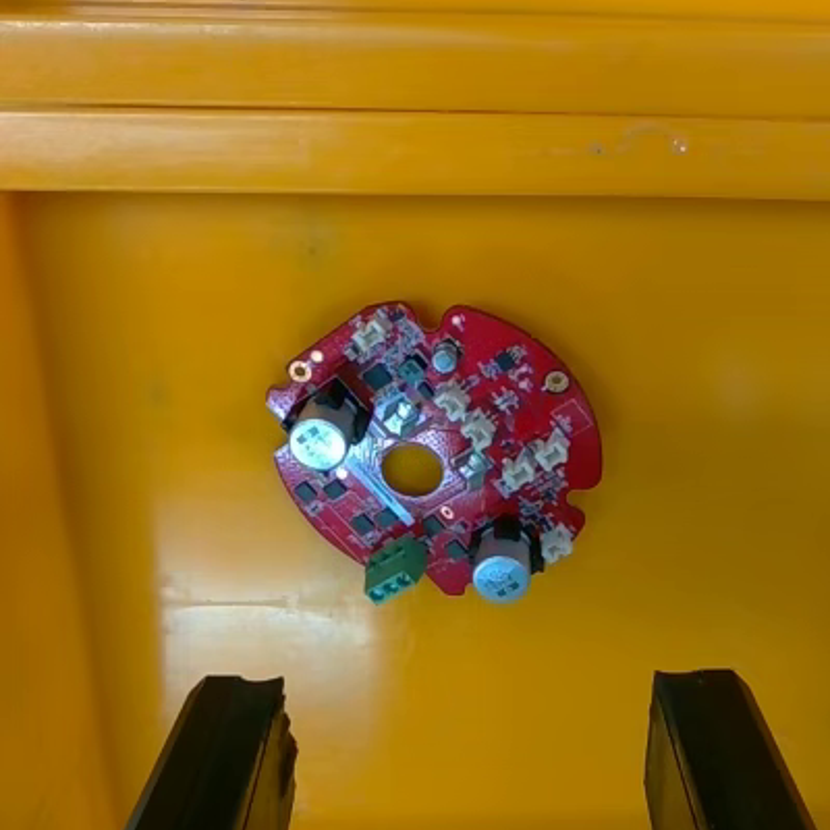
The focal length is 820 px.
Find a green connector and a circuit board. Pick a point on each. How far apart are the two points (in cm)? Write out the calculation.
Green connector: at (395, 567), depth ≈ 23.1 cm
Circuit board: at (499, 418), depth ≈ 22.1 cm
Difference across the image ≈ 5.2 cm
Depth difference = 23.1 - 22.1 = 1.0 cm
Total distance = sqrt(difference across the image^2 + depth difference^2) = sqrt(5.2^2 + 1.0^2) = 5.3 cm
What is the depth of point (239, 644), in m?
0.258
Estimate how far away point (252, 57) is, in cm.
14.4
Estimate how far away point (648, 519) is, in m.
0.247
